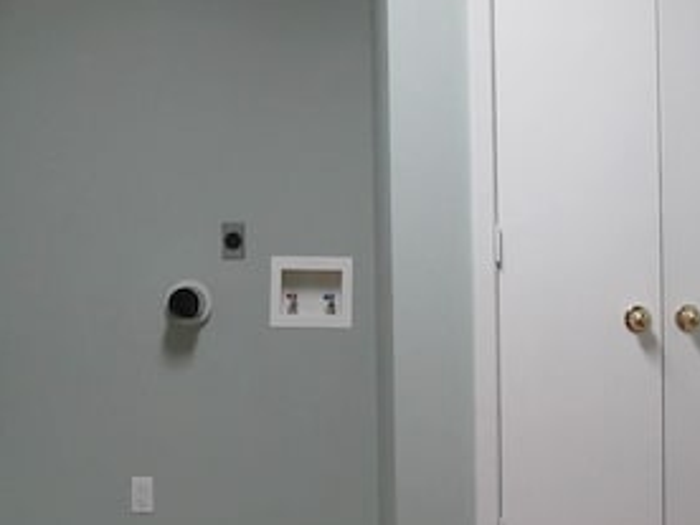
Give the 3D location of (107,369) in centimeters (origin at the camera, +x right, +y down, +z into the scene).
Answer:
(-82, 36, 299)

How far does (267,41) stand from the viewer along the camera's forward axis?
303 cm

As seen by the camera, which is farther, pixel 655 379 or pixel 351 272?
pixel 351 272

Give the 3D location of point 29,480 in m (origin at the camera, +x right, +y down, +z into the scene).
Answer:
(-1.09, 0.74, 2.96)

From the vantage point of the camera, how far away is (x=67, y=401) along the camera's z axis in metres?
2.98

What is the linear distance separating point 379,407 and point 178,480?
28.4 inches

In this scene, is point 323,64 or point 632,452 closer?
point 632,452

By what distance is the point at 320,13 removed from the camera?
304cm

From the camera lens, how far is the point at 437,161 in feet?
7.95

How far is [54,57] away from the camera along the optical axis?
2978mm

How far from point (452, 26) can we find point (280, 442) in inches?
57.6

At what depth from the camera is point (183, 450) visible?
118 inches

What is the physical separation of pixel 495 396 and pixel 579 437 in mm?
244

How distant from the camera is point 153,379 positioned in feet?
9.84

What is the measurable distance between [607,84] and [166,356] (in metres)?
1.61

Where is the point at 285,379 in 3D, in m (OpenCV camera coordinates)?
(-0.22, 0.40, 3.03)

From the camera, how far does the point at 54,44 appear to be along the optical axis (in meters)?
2.98

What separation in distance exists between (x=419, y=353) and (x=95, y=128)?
4.51ft

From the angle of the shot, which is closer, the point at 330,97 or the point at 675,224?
the point at 675,224

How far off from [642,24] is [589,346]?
85 cm

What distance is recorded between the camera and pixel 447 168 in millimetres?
2426
